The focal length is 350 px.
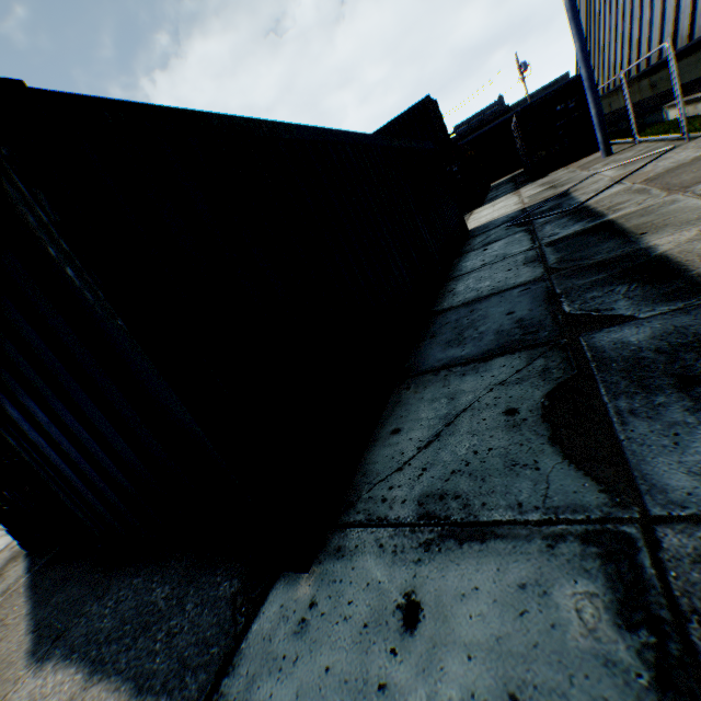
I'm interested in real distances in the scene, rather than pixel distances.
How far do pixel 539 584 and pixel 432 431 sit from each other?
144 centimetres

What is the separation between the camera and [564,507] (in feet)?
6.03

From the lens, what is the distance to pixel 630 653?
1253mm

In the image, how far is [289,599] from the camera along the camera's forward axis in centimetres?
213

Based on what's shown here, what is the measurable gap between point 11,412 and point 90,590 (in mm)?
1815

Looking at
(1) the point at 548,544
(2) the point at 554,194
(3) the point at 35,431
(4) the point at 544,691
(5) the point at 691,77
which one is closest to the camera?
(4) the point at 544,691

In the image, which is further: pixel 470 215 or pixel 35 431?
pixel 470 215

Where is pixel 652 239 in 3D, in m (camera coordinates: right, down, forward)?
(3.70, -1.36, 4.30)

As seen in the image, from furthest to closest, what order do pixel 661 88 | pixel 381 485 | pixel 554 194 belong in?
pixel 661 88 → pixel 554 194 → pixel 381 485

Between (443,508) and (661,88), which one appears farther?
(661,88)

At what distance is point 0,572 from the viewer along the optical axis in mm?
4676

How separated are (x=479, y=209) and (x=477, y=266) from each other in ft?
35.5

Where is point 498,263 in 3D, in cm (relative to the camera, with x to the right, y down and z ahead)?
(279, -164, 659)

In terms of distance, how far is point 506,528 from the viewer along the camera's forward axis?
6.19 feet

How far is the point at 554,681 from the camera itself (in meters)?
1.28

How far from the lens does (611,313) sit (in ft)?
10.7

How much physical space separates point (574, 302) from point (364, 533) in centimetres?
326

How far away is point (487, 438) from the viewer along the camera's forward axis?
256cm

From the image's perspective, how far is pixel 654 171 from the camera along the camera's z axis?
7.22 metres

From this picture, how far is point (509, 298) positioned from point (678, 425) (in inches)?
121

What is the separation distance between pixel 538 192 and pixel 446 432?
502 inches

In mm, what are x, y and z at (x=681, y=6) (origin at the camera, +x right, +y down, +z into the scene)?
(11484, -11940, 12148)

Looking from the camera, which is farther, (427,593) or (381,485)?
(381,485)
